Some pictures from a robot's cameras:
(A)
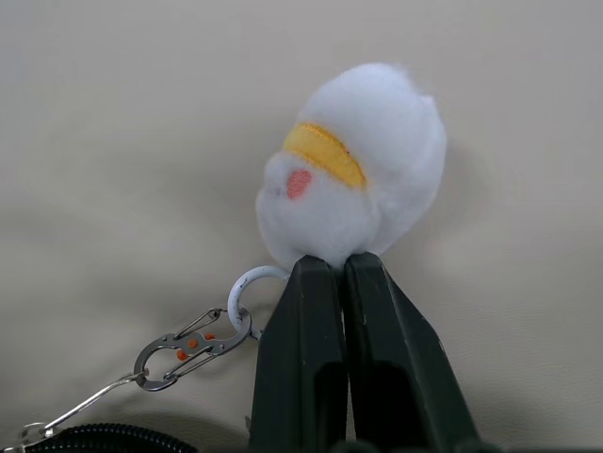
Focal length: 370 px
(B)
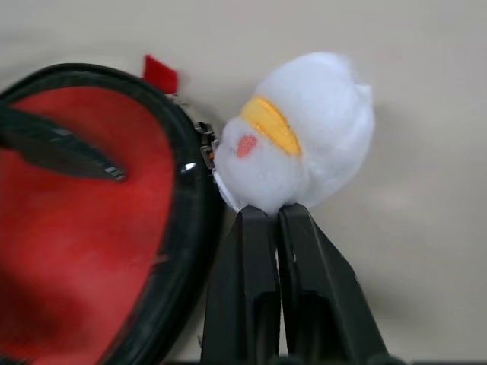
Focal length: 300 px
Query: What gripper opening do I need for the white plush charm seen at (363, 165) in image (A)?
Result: about 4.0 cm
